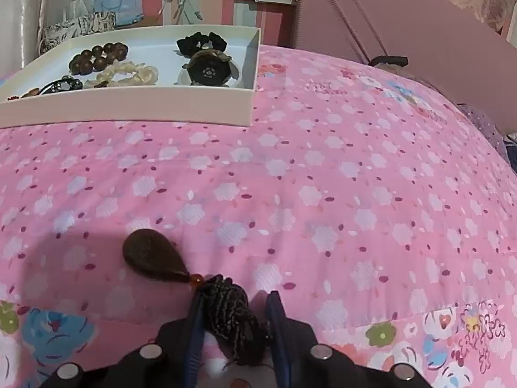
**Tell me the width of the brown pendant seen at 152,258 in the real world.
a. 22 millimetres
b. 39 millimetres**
a

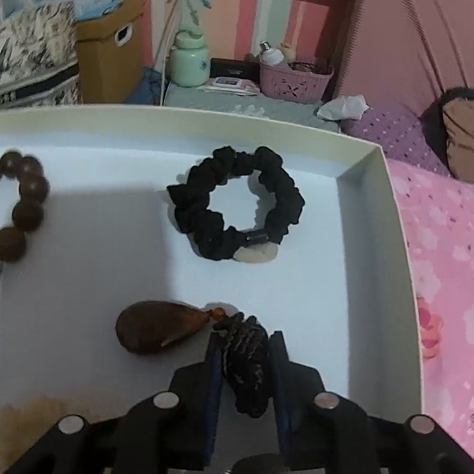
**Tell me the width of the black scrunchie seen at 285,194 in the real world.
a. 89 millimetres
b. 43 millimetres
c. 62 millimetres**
c

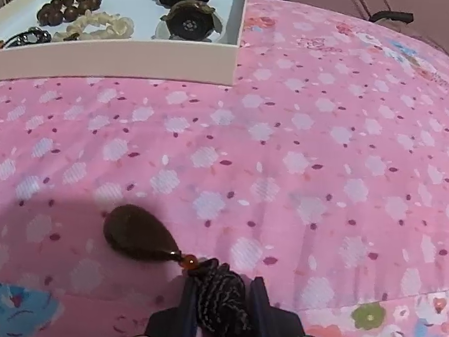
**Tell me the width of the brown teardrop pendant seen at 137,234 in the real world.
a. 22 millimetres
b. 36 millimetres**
a

